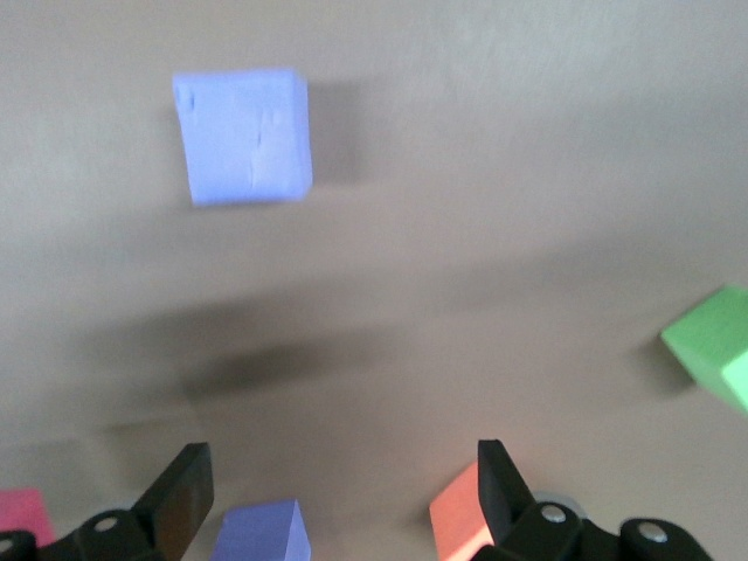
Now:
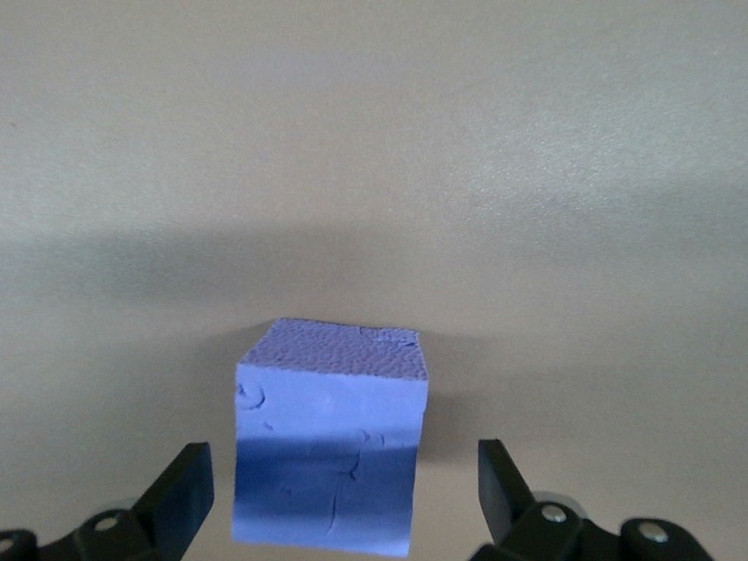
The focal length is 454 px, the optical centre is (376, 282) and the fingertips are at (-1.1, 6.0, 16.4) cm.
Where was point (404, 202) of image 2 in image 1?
out of view
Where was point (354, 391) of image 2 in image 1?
[248, 90]
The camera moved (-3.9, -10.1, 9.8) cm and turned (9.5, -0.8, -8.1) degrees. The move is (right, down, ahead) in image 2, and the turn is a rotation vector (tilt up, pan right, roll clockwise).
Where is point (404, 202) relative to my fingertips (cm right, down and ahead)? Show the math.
Match in image 1: out of view, so can't triangulate
Depth by eye: about 18.5 cm
Right of the camera = (x - centre x) * depth / focal length = (404 - 376) * 18.5 / 454 = 1.1 cm
Down from the camera = (y - centre y) * depth / focal length = (202 - 282) * 18.5 / 454 = -3.3 cm
From the fingertips = (right, down, depth) - fingertips = (1.1, -3.3, 18.5) - (-1.1, 6.0, 16.4) = (2.2, -9.3, 2.1) cm
Would closing now pinch that exact spot? no
